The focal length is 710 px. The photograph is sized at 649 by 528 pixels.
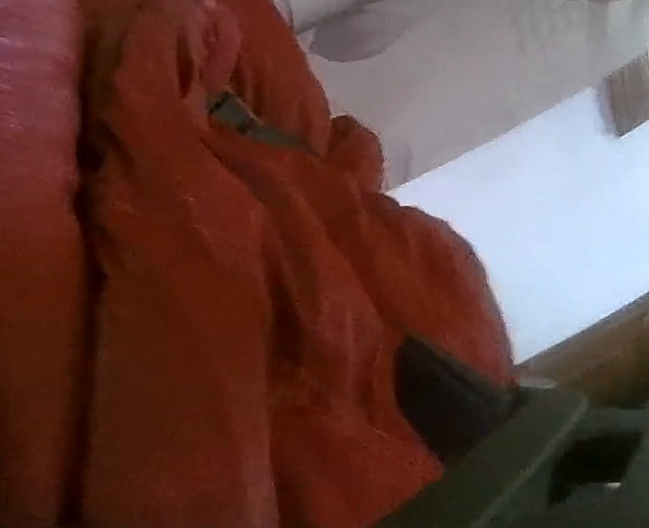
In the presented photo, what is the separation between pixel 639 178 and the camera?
3.151ft

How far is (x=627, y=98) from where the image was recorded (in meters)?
0.813

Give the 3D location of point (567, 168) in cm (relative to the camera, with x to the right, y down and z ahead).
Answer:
(32.3, -11.7, 89.8)

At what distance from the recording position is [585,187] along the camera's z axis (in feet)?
3.083

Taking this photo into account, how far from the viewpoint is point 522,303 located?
1.126 m

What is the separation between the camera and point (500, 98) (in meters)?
0.730

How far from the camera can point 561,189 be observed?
0.930m

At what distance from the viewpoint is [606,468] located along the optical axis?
8.7cm

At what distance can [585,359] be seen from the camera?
4.448 feet

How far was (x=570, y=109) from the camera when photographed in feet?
2.682
